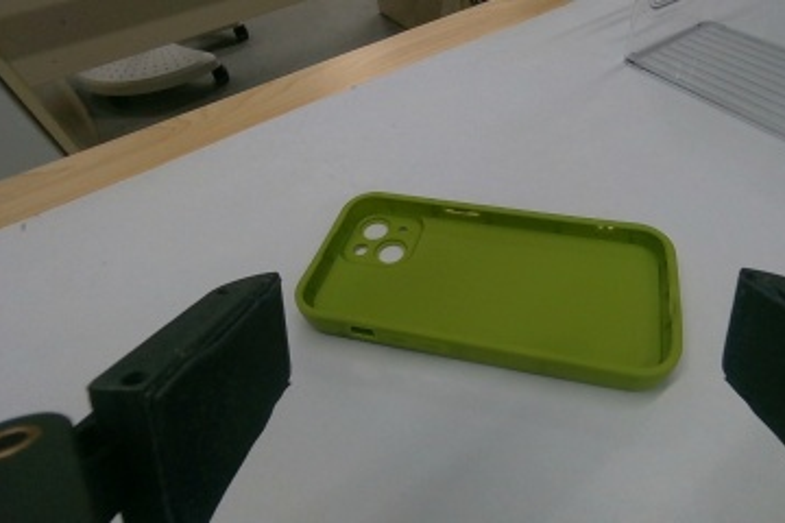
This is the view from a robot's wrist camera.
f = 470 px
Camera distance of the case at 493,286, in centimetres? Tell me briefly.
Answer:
The distance between the lens and the case at 493,286 is 21 cm.
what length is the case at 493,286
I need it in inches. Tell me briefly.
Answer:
Based on the photo, the length of the case at 493,286 is estimated at 6 in.
